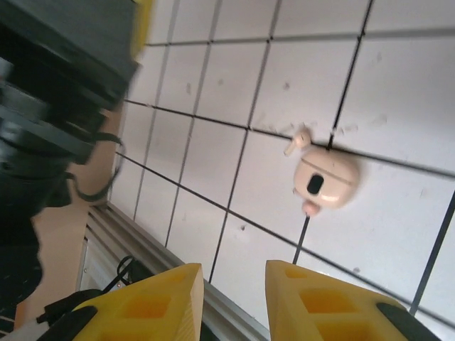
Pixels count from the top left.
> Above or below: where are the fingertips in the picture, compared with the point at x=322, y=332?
Above.
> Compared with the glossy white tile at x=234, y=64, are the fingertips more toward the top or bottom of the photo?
Bottom.
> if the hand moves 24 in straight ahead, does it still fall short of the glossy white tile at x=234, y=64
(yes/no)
No.
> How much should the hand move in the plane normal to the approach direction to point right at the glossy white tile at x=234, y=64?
0.2 in right, 1.5 in up.
